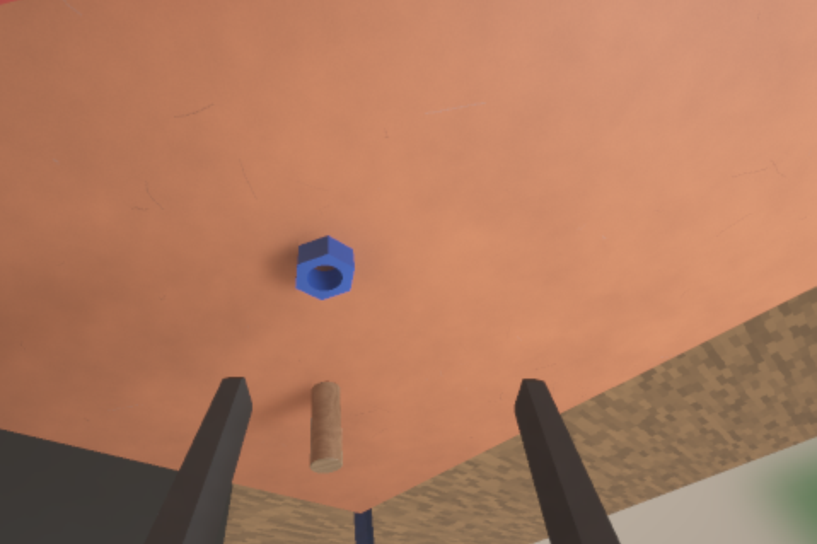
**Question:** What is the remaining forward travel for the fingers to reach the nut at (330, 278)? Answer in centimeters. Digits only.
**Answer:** 7.6

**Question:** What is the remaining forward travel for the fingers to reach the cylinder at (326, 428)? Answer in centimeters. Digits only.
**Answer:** 5.6

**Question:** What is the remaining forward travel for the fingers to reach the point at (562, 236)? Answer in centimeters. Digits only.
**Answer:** 9.5

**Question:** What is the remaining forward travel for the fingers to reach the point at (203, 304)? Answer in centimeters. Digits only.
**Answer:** 7.5

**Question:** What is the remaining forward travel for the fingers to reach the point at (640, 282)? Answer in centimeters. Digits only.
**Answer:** 10.5

